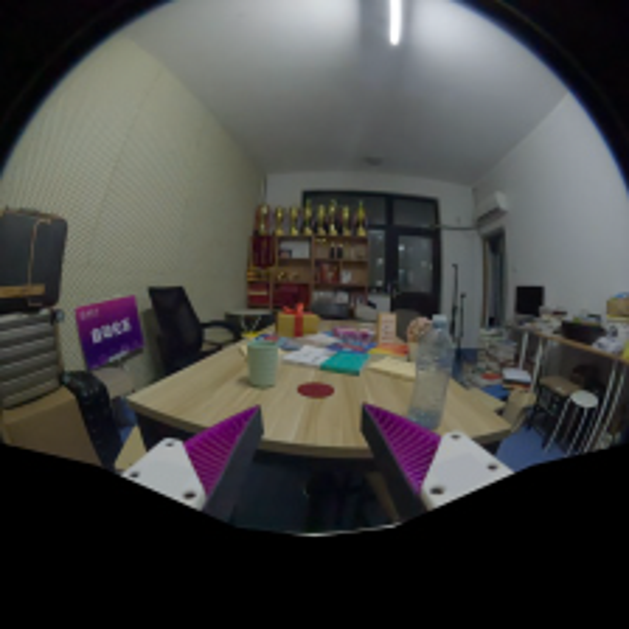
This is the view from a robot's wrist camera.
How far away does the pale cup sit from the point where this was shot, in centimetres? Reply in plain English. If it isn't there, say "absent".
The camera is separated from the pale cup by 59 cm.
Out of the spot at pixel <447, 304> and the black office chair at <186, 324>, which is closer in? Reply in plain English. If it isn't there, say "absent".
Weighing the spot at pixel <447, 304> against the black office chair at <186, 324> for camera distance, the nearer is the black office chair at <186, 324>.
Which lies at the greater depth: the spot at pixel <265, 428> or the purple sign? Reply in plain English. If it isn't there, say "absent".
From the camera's viewpoint, the farther of the spot at pixel <265, 428> and the purple sign is the purple sign.
